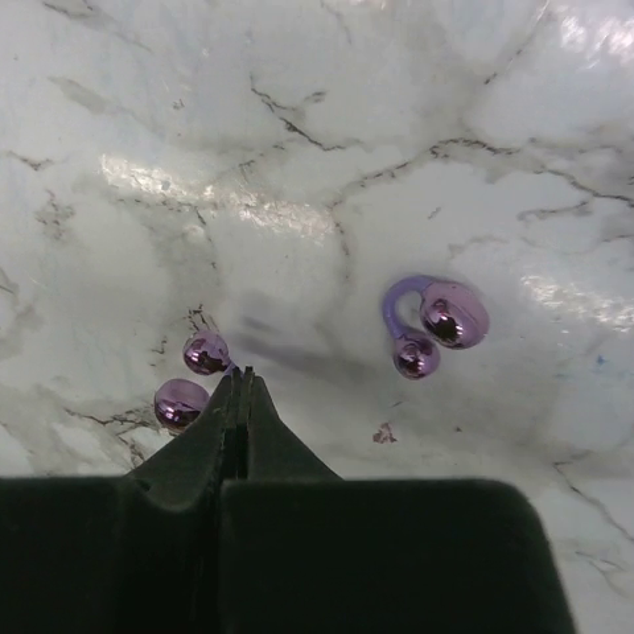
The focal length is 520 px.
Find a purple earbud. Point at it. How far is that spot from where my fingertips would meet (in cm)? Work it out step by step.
Where the fingertips would meet: pixel (243, 388), depth ≈ 14.9 cm
Purple earbud: pixel (453, 316), depth ≈ 12.9 cm
Ahead = object depth − fingertip depth = 12.9 − 14.9 = -2.0 cm
Right of the fingertips ≈ 5.3 cm
Down from the fingertips ≈ -2.0 cm
Distance = √(ahead² + right² + down²) = √((-2.0)² + 5.3² + (-2.0)²) = 6.0 cm
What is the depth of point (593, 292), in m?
0.13
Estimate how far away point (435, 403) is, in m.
0.16
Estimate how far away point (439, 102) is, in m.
0.12
